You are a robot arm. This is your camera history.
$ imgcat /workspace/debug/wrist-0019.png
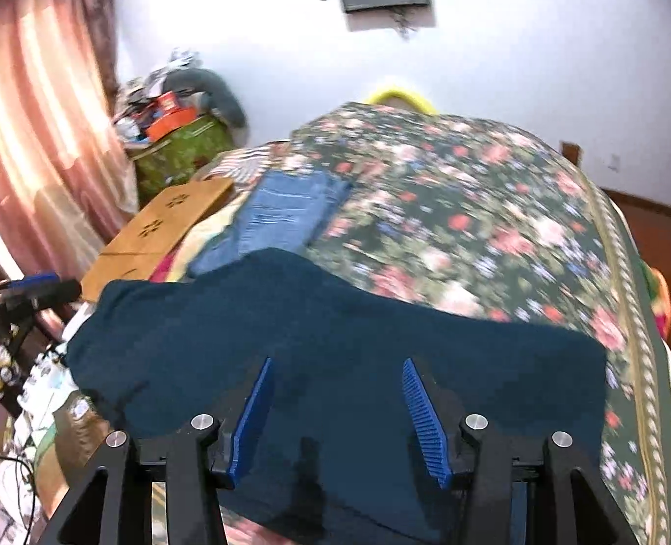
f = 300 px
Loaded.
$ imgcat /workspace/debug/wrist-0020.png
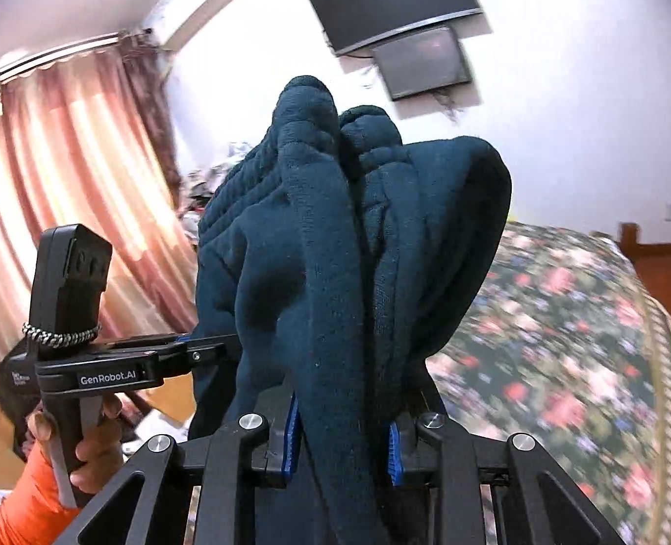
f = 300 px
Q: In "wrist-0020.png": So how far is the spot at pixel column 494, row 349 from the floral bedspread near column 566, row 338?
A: 12.2 cm
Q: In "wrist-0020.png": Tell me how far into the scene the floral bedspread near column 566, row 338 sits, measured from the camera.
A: 34.9 cm
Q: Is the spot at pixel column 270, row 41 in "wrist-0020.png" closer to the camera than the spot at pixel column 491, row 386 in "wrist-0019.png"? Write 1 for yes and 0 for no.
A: 0
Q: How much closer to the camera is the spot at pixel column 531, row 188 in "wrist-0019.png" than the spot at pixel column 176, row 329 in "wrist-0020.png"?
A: 121.2 cm
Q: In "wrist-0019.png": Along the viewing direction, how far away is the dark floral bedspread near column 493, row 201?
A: 38.1 cm
